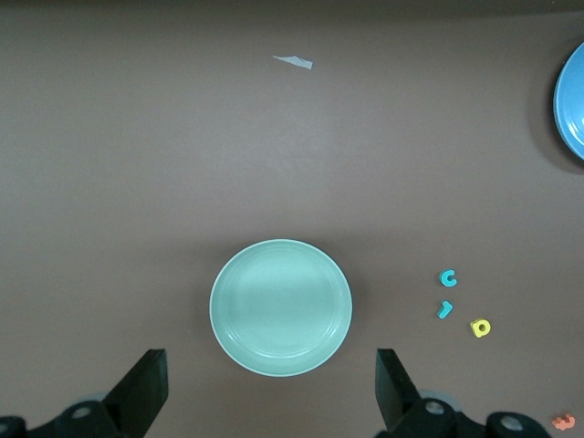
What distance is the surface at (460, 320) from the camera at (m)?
0.53 m.
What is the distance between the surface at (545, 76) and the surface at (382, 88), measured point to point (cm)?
23 cm.
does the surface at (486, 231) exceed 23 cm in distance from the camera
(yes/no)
Yes.
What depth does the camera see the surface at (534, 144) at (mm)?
506 mm.
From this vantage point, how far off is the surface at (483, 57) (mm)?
491 mm.
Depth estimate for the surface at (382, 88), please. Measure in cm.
49 cm.
